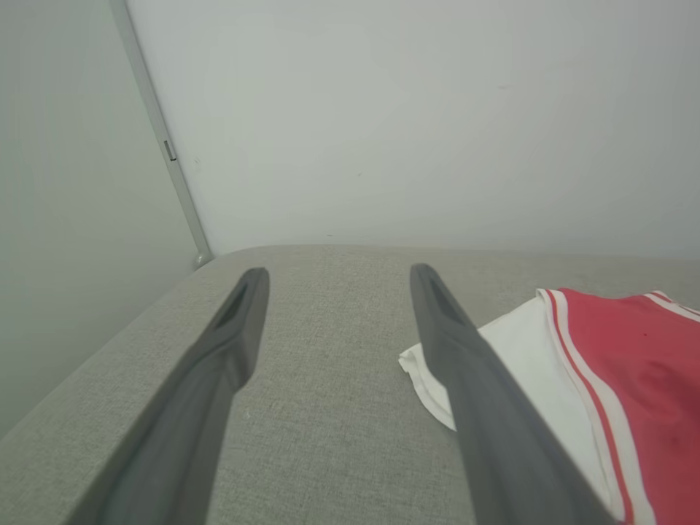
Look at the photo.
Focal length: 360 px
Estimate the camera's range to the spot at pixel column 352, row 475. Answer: 19.6 cm, roughly.
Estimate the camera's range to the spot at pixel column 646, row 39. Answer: 39.0 cm, roughly.
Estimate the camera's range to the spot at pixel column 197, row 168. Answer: 66.5 cm, roughly.
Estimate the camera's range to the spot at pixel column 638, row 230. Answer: 49.2 cm, roughly.
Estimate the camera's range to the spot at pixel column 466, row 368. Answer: 7.2 cm, roughly.
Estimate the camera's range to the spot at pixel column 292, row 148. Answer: 58.9 cm, roughly.
